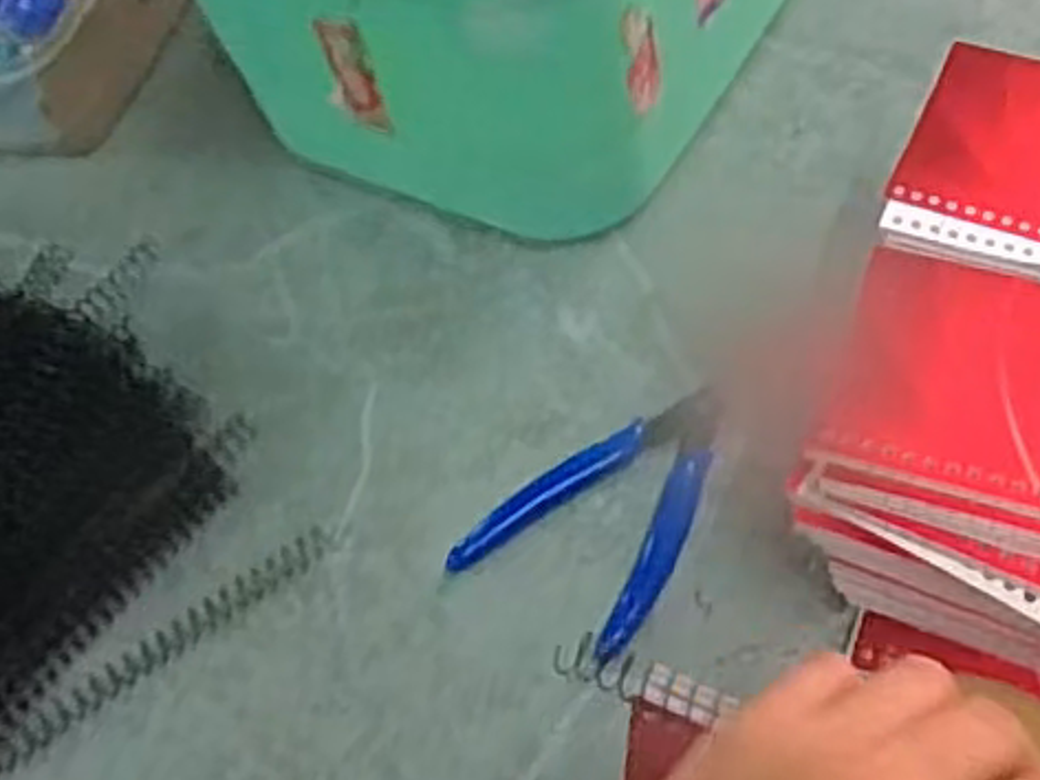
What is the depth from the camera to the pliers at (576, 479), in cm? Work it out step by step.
Opposite edges: (447, 572), (714, 402)
True size across the view ≈ 12.0 cm
Size in the image = √((714 − 447)² + (572 − 402)²) = 317 px
Focal length ≈ 1280 px
Distance = focal length × true size / size in the image = 1280 × 12.0 / 317 = 48.5 cm
